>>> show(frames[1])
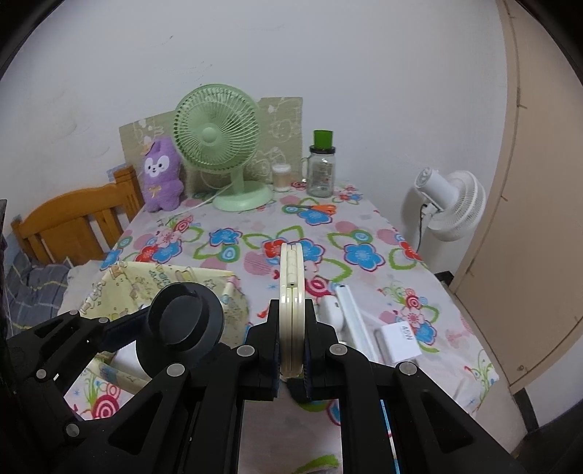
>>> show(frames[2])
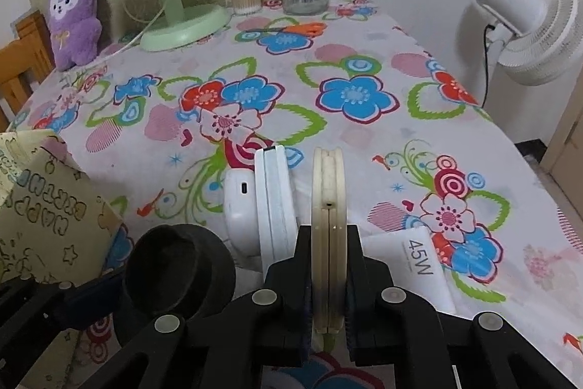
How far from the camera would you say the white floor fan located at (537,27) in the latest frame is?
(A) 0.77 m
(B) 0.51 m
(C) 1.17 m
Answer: B
